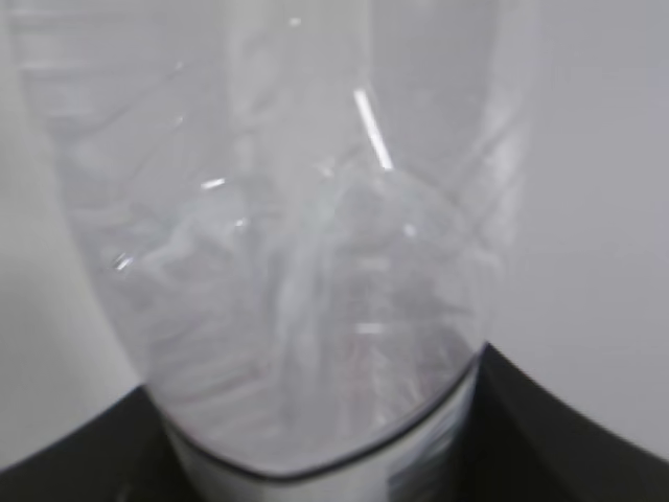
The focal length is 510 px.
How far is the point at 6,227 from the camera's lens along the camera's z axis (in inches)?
8.22

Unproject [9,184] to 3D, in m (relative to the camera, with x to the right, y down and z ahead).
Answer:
(-0.132, -0.019, 0.210)

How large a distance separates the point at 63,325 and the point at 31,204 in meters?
0.06

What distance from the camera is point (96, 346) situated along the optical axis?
0.27 m

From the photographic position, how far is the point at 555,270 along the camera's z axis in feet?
0.95

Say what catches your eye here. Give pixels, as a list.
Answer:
- bottle [283, 263]

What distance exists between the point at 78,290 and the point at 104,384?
0.06 metres

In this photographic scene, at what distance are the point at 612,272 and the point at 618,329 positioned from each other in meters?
0.03

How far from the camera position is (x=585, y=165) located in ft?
0.99

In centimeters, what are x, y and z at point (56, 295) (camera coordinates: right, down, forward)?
(-12.8, 2.9, 23.7)

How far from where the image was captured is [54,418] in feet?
0.78

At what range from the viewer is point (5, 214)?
8.19 inches

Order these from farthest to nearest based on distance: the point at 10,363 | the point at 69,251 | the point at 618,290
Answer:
the point at 618,290, the point at 69,251, the point at 10,363

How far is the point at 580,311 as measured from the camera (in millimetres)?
286

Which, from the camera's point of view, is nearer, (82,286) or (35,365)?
(35,365)

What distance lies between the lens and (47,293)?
0.23m

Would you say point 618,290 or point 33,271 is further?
point 618,290

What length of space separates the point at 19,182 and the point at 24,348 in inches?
2.76
